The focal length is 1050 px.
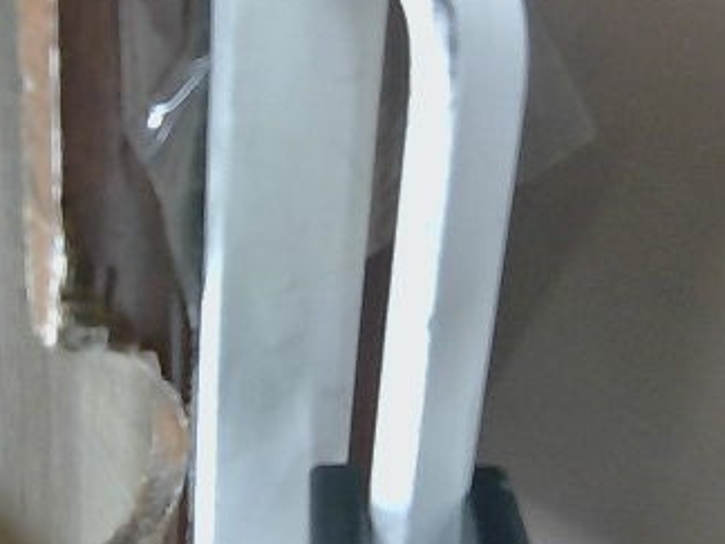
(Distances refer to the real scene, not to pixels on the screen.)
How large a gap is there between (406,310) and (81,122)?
44mm

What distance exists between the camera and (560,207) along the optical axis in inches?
12.48

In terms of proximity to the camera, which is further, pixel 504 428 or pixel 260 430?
pixel 504 428

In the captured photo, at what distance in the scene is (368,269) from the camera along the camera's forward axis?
0.494ft

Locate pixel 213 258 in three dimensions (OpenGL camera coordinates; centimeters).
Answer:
(-1.9, 0.2, -13.5)

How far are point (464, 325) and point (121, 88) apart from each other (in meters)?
0.049

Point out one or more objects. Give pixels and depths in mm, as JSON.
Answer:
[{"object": "handle", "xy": [435, 204], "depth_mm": 117}]

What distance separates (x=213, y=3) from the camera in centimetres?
12.4

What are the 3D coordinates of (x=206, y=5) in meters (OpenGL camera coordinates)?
(-0.019, 0.032, -0.125)

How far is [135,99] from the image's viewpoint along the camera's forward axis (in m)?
0.123

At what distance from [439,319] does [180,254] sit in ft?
0.118

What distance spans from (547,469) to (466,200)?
23.9cm

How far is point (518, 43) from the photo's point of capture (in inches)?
4.65

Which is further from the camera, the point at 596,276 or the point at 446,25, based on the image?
the point at 596,276

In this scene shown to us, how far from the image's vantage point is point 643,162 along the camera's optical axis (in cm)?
29.4

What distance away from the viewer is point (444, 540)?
0.138m

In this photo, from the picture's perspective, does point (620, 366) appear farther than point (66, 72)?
Yes

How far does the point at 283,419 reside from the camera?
5.93 inches
